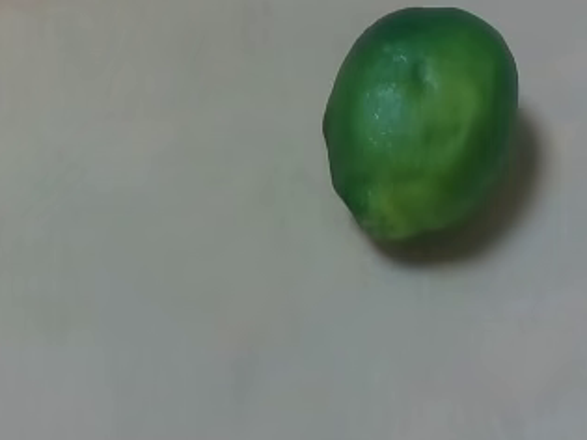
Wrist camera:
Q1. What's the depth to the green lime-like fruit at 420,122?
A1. approximately 363 mm

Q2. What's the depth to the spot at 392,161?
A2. approximately 365 mm

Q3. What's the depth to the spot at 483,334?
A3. approximately 391 mm

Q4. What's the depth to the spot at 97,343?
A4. approximately 385 mm

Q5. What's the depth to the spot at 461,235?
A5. approximately 410 mm

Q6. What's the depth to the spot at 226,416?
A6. approximately 374 mm

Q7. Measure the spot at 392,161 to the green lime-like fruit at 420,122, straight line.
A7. approximately 15 mm

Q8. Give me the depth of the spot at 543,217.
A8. approximately 415 mm

